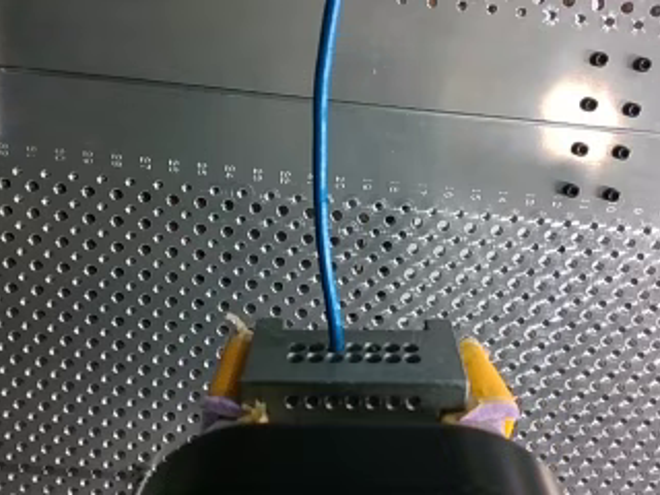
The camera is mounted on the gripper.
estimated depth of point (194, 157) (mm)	448
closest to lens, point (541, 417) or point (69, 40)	point (69, 40)
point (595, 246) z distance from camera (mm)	461
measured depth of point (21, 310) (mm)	482
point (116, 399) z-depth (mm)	504
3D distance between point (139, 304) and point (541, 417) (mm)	335
